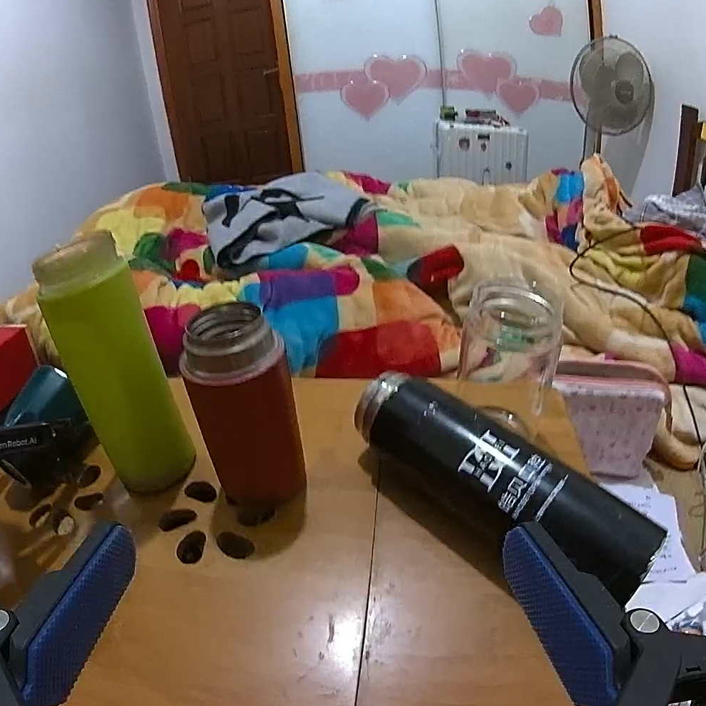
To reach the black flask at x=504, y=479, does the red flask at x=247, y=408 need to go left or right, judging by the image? right
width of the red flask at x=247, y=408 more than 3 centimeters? Yes
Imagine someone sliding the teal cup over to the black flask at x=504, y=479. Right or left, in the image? right
